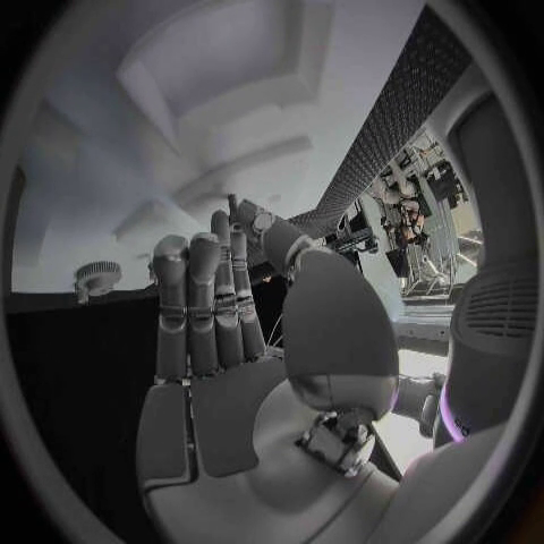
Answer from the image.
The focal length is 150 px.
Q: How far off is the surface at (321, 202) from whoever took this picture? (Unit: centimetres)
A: Depth: 24.7 centimetres.
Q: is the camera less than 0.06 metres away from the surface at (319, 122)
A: no
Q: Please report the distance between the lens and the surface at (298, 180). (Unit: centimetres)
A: I'd estimate 14.7 centimetres.
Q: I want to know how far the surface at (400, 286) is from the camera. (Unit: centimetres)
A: 271.1 centimetres or so.
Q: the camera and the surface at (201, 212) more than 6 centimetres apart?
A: yes
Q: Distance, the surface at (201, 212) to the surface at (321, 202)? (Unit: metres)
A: 0.201 metres or so.
